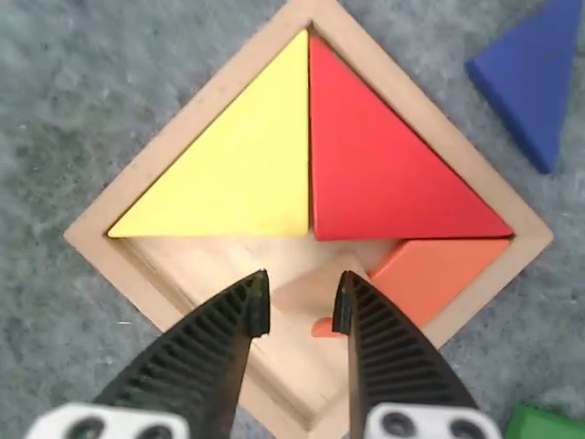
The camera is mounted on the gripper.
The yellow triangle at (x=233, y=165) — depth?
A: 93 millimeters
B: 59 millimeters
C: 227 millimeters
D: 145 millimeters
Answer: D
I want to know how far the spot at pixel (x=21, y=262) is from the wooden tray at (x=87, y=238).
A: 49 millimeters
B: 34 millimeters
Answer: B
How far away does the wooden tray at (x=87, y=238) sit from the point where this was shot?
A: 73 millimeters
B: 17 millimeters
C: 36 millimeters
D: 149 millimeters
Answer: D
